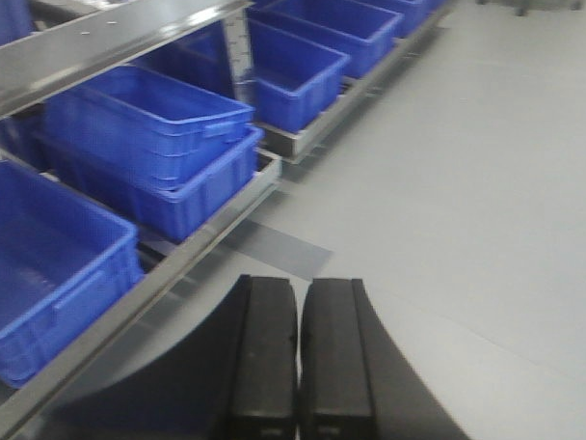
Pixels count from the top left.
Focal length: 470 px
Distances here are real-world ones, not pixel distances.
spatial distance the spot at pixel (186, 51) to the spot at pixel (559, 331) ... 130 centimeters
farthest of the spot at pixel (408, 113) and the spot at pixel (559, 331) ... the spot at pixel (408, 113)
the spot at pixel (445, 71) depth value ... 244 centimeters
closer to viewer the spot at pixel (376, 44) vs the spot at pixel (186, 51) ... the spot at pixel (186, 51)
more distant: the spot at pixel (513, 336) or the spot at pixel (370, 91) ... the spot at pixel (370, 91)
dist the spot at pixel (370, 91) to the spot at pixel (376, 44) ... 51 centimeters
